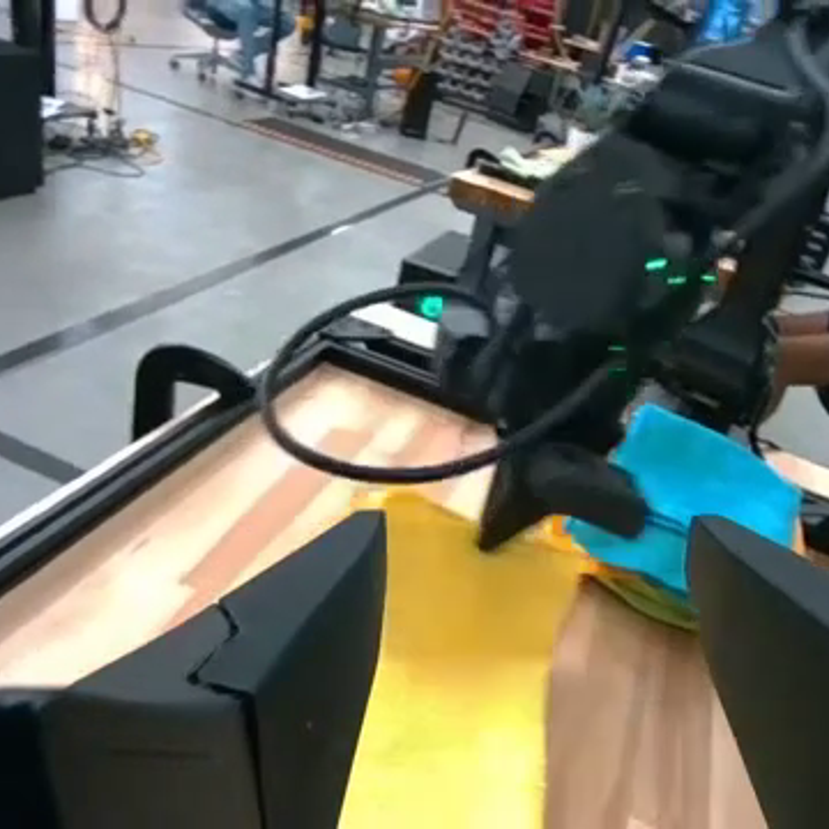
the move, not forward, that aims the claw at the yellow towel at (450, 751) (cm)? 2.8 cm to the left; 23.8 cm down
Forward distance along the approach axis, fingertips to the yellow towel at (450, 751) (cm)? approximately 20.8 cm
